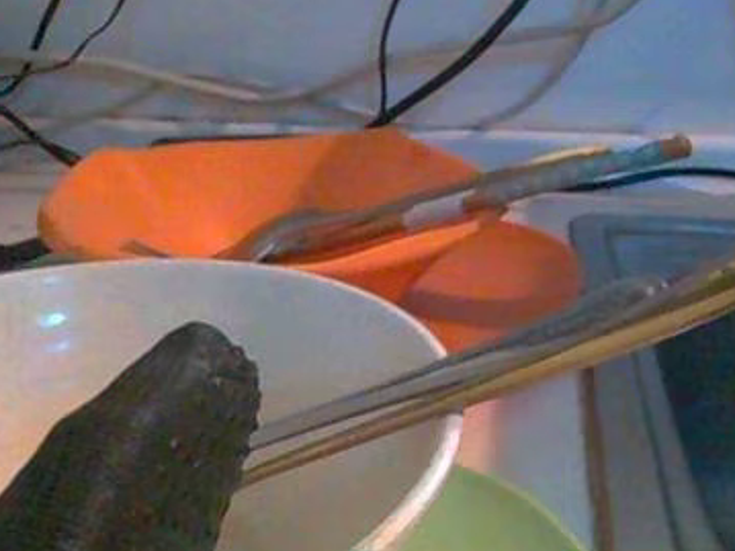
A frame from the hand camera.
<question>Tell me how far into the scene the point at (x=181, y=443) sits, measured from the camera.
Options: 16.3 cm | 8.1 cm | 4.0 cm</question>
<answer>8.1 cm</answer>
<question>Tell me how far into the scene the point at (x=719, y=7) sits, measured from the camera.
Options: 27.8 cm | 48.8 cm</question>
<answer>48.8 cm</answer>
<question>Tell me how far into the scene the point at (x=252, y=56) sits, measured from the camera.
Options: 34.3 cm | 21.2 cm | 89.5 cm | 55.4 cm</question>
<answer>55.4 cm</answer>
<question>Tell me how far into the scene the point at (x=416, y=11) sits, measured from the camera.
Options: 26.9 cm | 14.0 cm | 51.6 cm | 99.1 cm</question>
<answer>51.6 cm</answer>
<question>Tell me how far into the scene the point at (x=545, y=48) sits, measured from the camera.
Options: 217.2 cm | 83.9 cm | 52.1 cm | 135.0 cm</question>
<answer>52.1 cm</answer>
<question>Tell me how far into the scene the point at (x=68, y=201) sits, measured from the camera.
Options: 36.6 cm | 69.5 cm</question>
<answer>36.6 cm</answer>
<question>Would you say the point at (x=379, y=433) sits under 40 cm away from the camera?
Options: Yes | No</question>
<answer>Yes</answer>
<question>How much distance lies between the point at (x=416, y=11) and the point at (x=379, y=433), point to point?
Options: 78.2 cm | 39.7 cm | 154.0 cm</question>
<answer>39.7 cm</answer>
